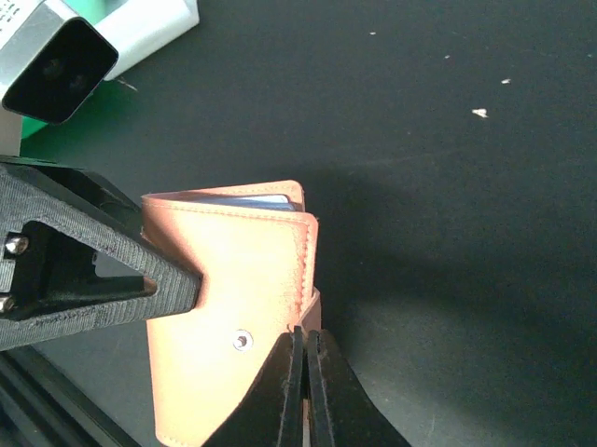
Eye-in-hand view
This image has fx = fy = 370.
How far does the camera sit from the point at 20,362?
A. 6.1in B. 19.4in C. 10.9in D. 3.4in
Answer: C. 10.9in
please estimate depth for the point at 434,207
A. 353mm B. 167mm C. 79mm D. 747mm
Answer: B. 167mm
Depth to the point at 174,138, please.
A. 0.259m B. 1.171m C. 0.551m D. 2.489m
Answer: A. 0.259m
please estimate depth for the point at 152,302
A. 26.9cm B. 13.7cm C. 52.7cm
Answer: B. 13.7cm
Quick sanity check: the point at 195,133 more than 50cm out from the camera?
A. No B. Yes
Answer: A. No
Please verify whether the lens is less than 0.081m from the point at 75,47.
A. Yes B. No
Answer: B. No
